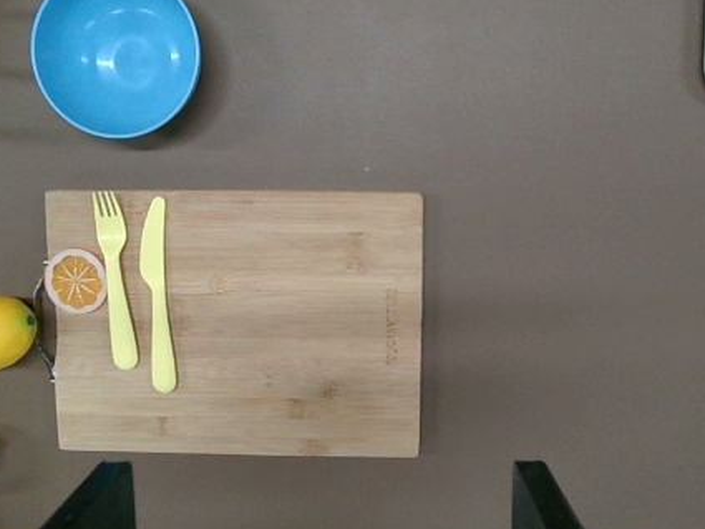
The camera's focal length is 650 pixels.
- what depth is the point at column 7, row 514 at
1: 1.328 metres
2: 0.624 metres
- 2: 0.624 metres
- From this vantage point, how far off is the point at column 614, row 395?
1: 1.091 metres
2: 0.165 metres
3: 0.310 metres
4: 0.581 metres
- 4: 0.581 metres
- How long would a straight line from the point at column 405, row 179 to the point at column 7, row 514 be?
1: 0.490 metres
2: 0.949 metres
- 1: 0.490 metres
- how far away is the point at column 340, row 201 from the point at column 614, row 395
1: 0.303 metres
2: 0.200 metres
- 1: 0.303 metres
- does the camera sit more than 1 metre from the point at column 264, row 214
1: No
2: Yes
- 1: No
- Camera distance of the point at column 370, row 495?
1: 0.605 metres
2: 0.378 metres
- 1: 0.605 metres
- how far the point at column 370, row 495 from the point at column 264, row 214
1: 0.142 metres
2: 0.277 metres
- 2: 0.277 metres
